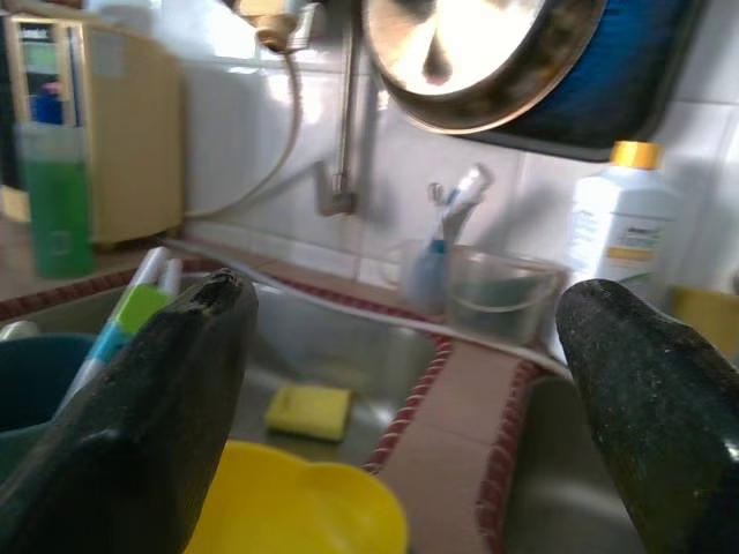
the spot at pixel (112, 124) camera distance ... 59.0 cm.
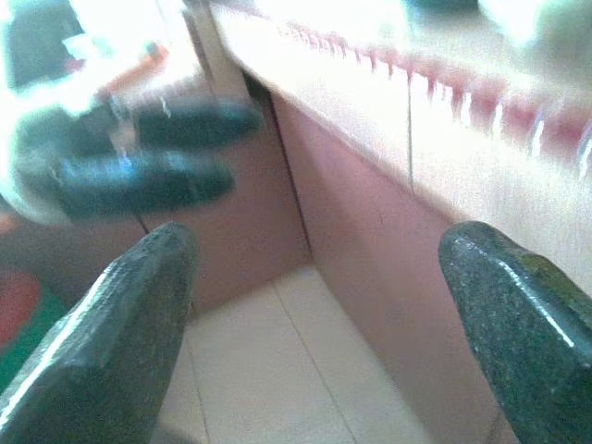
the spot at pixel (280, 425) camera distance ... 83.0 cm.
